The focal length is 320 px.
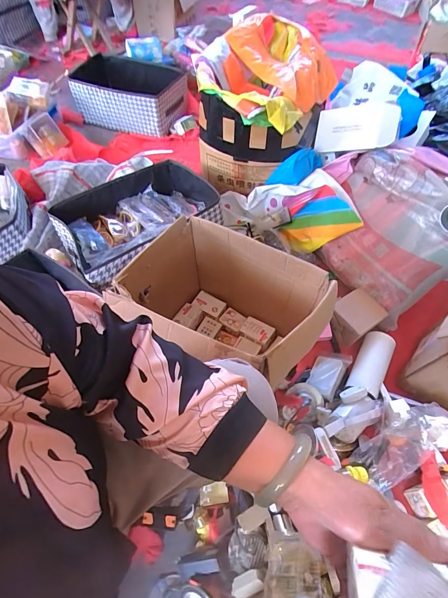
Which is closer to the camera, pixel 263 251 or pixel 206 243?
pixel 263 251

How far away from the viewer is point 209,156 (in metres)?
1.017

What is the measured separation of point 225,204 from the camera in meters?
1.047

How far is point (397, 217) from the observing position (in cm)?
89.0

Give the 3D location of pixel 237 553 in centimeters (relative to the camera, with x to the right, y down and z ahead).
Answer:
(2.5, 47.8, 60.3)

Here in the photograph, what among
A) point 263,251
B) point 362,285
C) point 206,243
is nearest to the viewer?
point 263,251

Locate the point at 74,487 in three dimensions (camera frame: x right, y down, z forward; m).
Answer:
(-0.115, 0.145, 0.246)

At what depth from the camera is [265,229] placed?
3.346 feet

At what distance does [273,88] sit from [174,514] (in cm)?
116.4

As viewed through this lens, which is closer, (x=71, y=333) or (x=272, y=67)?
(x=71, y=333)

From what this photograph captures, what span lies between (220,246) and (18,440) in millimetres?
562

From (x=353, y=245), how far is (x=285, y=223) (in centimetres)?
21.9

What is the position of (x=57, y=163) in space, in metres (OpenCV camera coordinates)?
(-0.609, -0.496, 1.175)

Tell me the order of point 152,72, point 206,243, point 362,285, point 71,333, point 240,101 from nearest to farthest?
point 71,333, point 206,243, point 240,101, point 362,285, point 152,72

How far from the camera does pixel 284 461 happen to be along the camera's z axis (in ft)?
0.941

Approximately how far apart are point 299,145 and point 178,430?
0.938 metres

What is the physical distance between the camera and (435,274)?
83.6cm

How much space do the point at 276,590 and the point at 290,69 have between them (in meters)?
1.204

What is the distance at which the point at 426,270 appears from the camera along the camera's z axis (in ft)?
2.741

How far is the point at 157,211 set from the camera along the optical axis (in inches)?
40.70

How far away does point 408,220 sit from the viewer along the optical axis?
2.862 feet

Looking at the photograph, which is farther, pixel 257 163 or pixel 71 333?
pixel 257 163

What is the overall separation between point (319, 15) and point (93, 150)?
5.864ft
